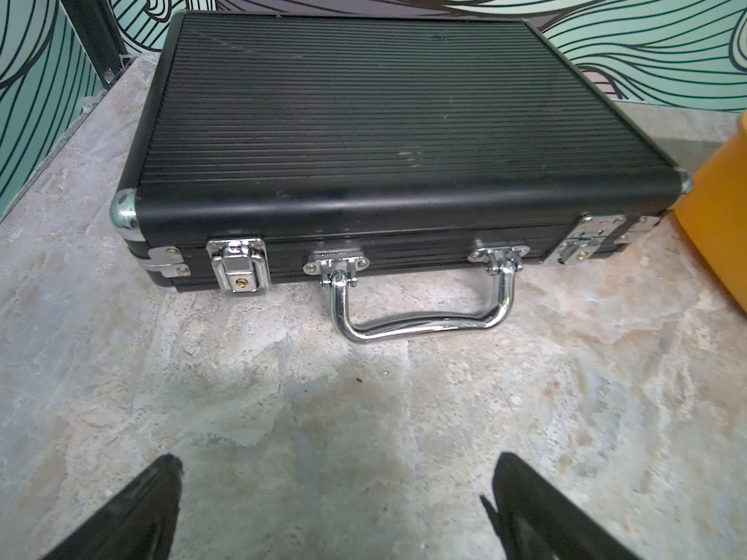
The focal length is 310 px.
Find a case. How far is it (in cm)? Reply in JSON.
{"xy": [378, 122], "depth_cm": 17.9}
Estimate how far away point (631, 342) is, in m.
0.190
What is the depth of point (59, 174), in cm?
23.3
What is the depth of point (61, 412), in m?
0.151
